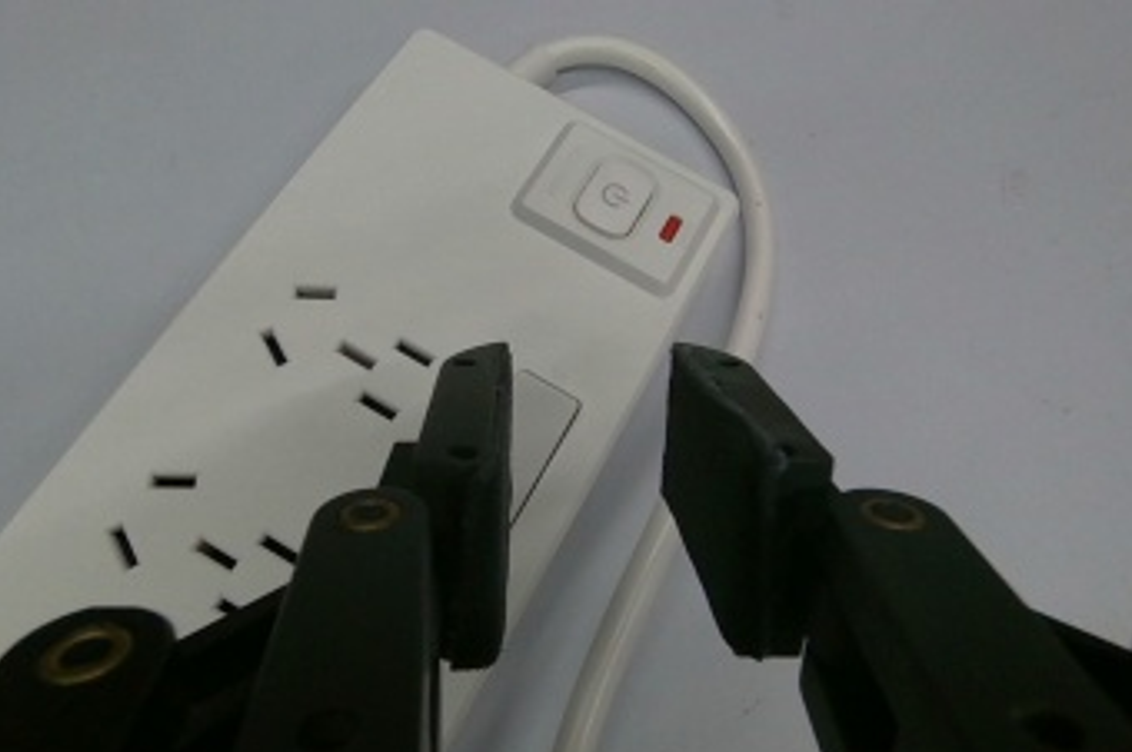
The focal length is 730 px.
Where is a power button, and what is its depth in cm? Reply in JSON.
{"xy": [614, 194], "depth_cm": 15.5}
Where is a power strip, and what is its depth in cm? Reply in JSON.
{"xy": [477, 221], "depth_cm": 15.2}
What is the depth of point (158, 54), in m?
0.18
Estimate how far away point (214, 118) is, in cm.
18.1
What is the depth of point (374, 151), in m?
0.15
